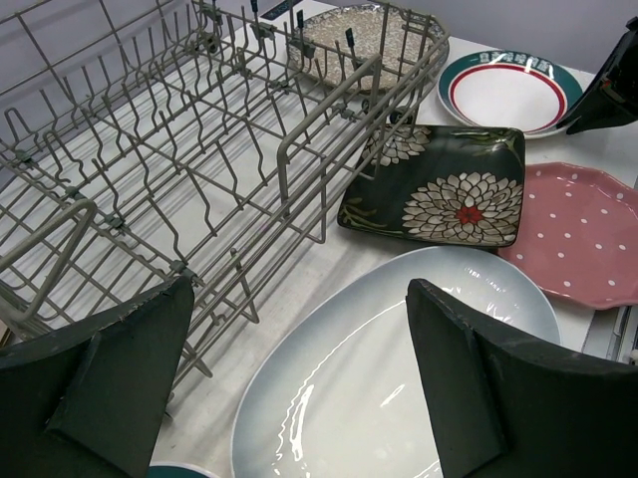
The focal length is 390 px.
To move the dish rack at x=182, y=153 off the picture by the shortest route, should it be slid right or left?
left

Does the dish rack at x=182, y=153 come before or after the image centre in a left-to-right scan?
before

